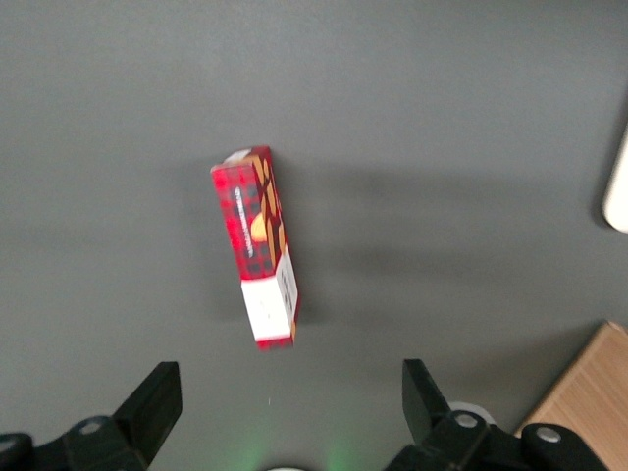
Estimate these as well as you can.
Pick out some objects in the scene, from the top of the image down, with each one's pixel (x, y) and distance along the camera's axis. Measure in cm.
- red and white box: [250, 205]; 37.1 cm
- wooden block: [590, 398]; 51.2 cm

